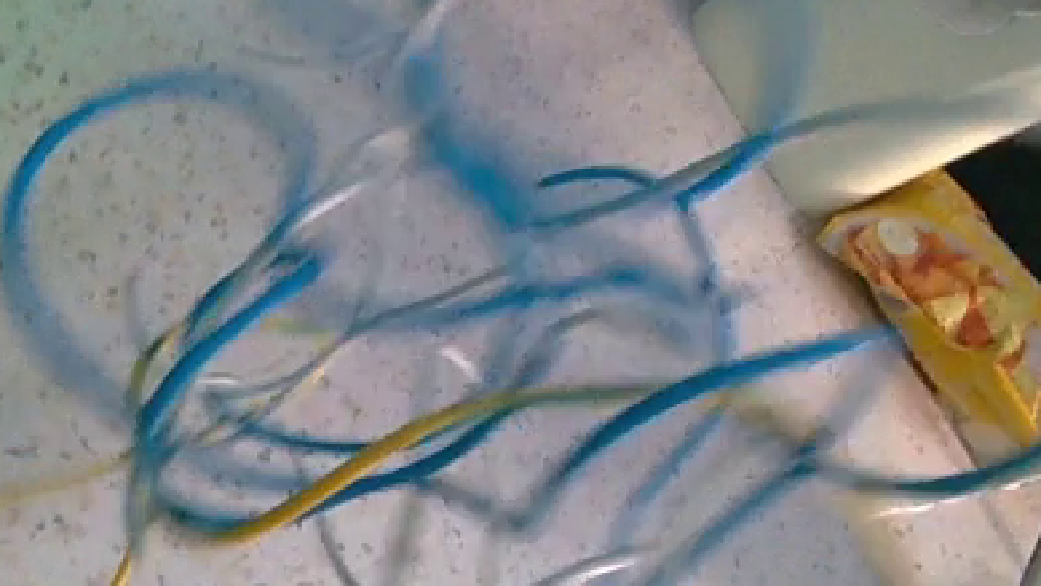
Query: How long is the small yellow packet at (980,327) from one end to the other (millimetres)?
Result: 113
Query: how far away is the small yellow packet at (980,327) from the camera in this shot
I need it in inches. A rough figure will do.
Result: 18
